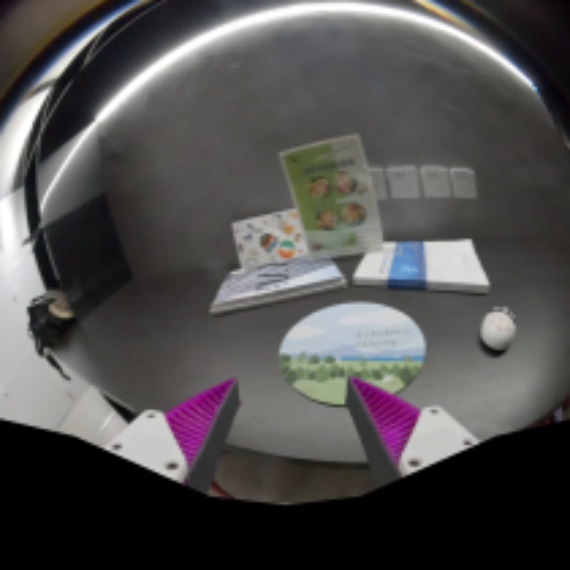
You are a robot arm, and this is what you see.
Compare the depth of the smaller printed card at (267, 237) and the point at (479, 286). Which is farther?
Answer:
the smaller printed card at (267, 237)
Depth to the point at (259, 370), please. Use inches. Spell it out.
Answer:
thirteen inches
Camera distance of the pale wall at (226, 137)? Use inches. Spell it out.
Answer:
twenty-five inches
